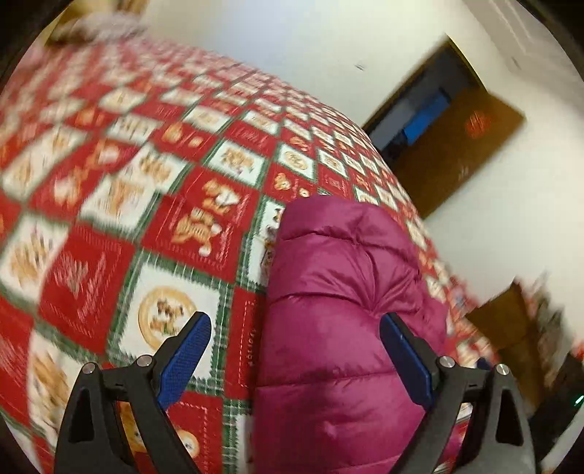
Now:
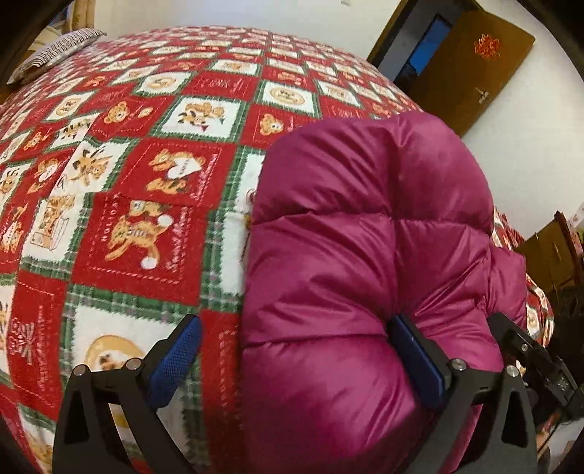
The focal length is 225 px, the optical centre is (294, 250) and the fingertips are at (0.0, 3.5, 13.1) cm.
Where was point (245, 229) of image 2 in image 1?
[264, 248]
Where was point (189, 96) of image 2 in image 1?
[228, 141]
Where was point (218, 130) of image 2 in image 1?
[248, 177]
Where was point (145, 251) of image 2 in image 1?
[202, 243]
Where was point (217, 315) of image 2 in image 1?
[244, 292]
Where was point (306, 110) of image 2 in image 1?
[307, 175]
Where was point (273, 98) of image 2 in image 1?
[285, 160]
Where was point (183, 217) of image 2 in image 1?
[227, 230]
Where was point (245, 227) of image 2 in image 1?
[264, 247]
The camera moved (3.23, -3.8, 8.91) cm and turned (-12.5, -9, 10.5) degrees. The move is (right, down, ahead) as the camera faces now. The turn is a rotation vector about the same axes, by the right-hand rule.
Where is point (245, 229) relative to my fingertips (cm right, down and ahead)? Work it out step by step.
Same point in image 1: (264, 248)
Lens distortion: small
Corrected for the turn = (264, 248) rotated by (12.5, 9, -10.5) degrees = (295, 201)
Parallax in x = 295 - 245 = 50 px
Pixels from centre = 295 - 294 = 1 px
Depth = (focal length · move right - pixels from centre · move ahead) / parallax = (225 · 3.23 - 1 · 8.91) / 50 = (726.75 - 8.91) / 50 = 717.84 / 50 = 14.4 cm
Right of the camera = (x - centre x) · depth / focal length = (245 - 294) · 14.4 / 225 = -3.1 cm
Down from the camera = (y - centre y) · depth / focal length = (229 - 250) · 14.4 / 225 = -1.3 cm
From the fingertips = (right, down, depth) - fingertips = (-3.1, -1.3, 14.4) - (0.0, 3.5, 13.1) = (-3.1, -4.8, 1.3) cm
Between the fingers? no
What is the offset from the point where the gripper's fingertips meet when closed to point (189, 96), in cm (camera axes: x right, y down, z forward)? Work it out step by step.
Same point in image 1: (228, 141)
Lens distortion: too large to triangulate
Estimated depth ≈ 20.2 cm
Right of the camera ≈ -12.6 cm
Down from the camera ≈ -18.6 cm
From the fingertips = (right, down, depth) - fingertips = (-12.6, -18.6, 20.2) - (0.0, 3.5, 13.1) = (-12.6, -22.1, 7.1) cm
Between the fingers? no
